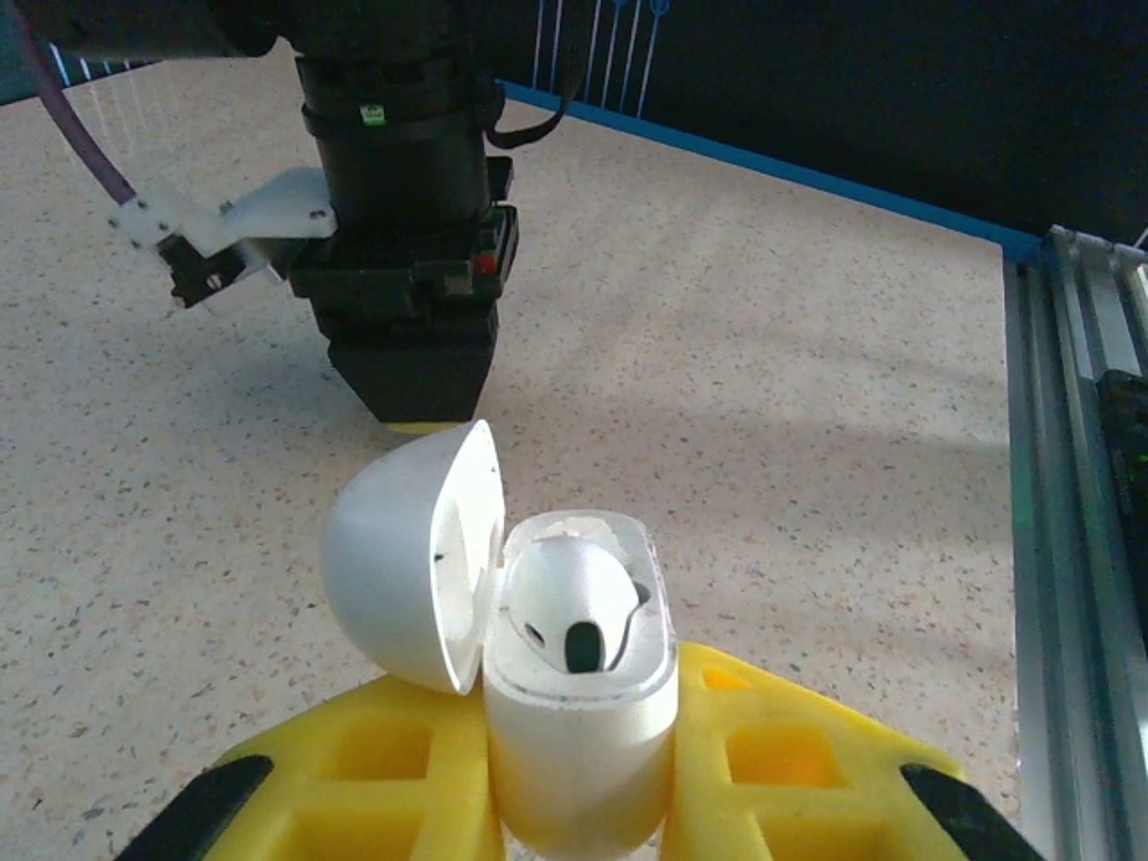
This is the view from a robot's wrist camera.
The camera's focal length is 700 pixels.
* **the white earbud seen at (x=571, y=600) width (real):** 1.5 cm.
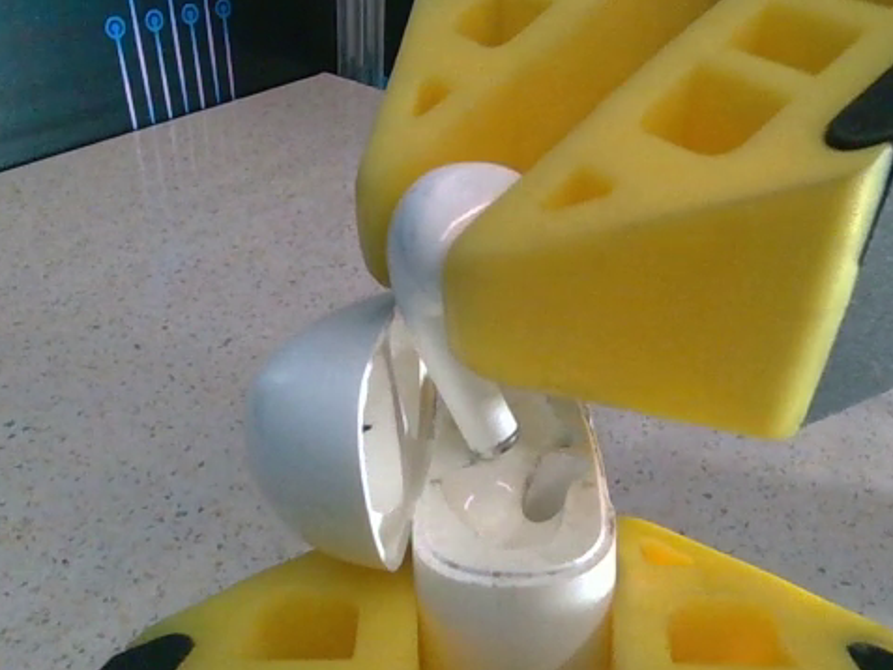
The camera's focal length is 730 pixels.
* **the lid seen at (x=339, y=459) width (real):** 1.6 cm.
